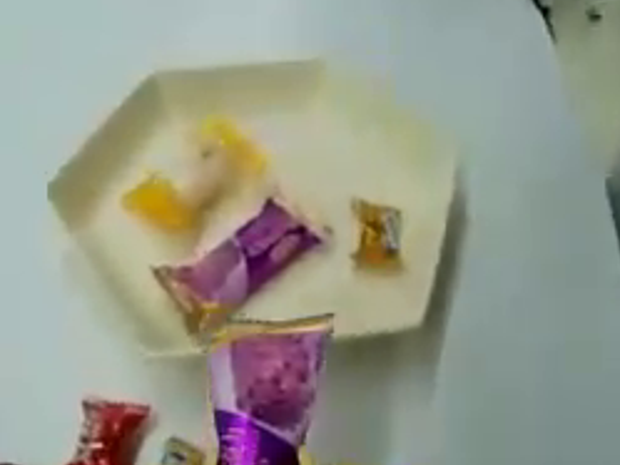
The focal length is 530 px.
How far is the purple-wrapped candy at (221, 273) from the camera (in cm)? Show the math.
True size ≈ 7.4 cm
Edge pixels: (177, 302), (303, 221)
Size in the image = √((303 − 177)² + (302 − 221)²) = 150 px
Distance from the camera = focal length × true size ÷ size in the image = 530 × 7.4 ÷ 150 = 26.1 cm
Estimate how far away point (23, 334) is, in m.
0.249
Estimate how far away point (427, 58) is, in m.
0.392
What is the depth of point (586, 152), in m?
0.327
